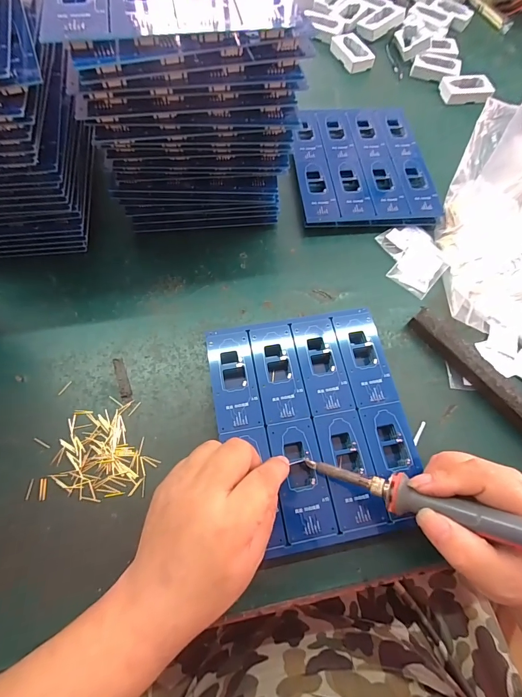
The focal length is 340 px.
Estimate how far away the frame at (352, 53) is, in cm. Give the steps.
Edges: (336, 35), (367, 70)
Real size ≈ 7.2 cm
Apparent size = √((367 - 336)² + (70 - 35)²) = 47 px
Depth = focal length × real size / apparent size = 340 × 7.2 / 47 = 52.1 cm
